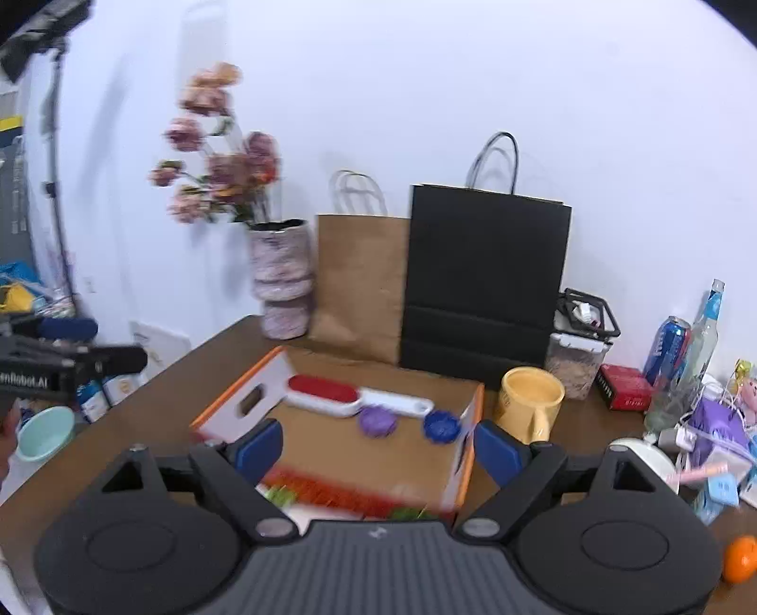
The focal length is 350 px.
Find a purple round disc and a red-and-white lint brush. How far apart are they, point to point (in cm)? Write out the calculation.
Purple round disc: pixel (377, 420), depth ≈ 48.7 cm
Red-and-white lint brush: pixel (326, 393), depth ≈ 52.8 cm
Offset in the image plane ≈ 8.4 cm
Depth offset = 52.8 − 48.7 = 4.1 cm
Distance = √(offset in the image plane² + depth offset²) = √(8.4² + 4.1²) = 9.3 cm
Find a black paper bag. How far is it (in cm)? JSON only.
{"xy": [481, 279], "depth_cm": 52.3}
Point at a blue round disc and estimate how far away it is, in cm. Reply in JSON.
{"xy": [442, 426], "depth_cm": 47.6}
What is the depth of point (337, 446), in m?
0.466
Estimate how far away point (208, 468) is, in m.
0.074
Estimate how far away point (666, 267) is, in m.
0.472
